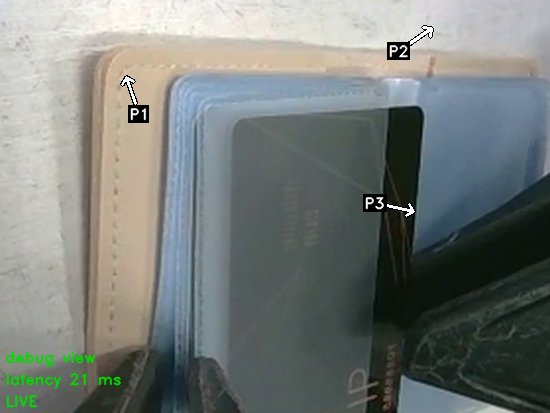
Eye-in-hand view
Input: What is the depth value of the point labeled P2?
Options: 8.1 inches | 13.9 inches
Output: 8.1 inches
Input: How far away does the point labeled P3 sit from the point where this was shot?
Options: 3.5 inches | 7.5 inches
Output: 7.5 inches
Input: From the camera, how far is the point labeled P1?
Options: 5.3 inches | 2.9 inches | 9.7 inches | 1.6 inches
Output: 5.3 inches
